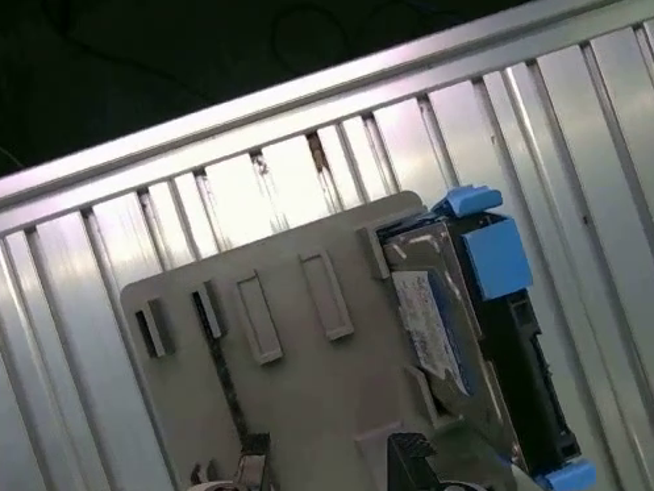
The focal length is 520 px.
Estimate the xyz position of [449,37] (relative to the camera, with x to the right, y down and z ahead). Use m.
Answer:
(0.083, -0.142, 0.362)

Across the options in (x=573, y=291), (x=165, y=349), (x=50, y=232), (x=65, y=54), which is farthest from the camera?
(x=65, y=54)

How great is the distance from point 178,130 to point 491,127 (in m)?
0.21

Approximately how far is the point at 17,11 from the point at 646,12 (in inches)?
50.14

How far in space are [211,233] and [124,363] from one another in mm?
104

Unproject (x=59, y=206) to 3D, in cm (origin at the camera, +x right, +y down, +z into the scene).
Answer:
(-17.8, -2.6, 33.8)

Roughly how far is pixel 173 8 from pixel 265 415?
1.11 m

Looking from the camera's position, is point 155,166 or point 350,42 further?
point 350,42

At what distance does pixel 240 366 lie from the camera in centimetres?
33.5

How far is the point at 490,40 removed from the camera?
367 mm

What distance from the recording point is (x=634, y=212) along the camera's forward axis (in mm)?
367

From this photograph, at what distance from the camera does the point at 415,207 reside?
34.9 centimetres

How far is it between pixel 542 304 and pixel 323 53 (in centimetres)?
98.4

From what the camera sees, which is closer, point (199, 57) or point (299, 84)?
point (299, 84)

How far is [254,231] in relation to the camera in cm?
34.8

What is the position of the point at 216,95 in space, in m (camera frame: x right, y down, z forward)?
(-0.253, -0.342, 1.186)

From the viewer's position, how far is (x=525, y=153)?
364 millimetres

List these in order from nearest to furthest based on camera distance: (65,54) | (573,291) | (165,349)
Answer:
(165,349) → (573,291) → (65,54)

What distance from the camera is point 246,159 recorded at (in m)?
0.35

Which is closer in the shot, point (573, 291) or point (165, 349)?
point (165, 349)

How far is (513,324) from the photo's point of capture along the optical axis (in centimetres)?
19.9

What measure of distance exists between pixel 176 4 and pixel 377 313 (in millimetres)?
1095

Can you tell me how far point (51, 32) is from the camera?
1.16 metres
